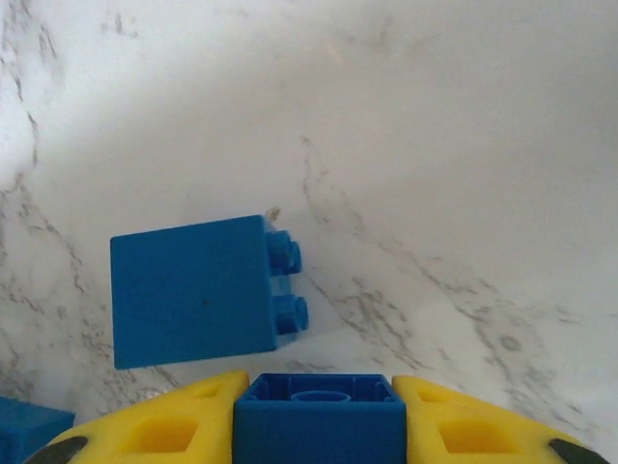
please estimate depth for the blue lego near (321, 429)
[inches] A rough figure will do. Approx. 3in
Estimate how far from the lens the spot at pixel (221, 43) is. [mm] Approx. 145mm
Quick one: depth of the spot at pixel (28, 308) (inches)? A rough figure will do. Approx. 5in
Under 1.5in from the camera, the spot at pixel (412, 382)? No
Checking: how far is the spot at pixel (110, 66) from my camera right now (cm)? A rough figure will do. Approx. 15cm
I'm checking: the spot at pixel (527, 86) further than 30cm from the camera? No
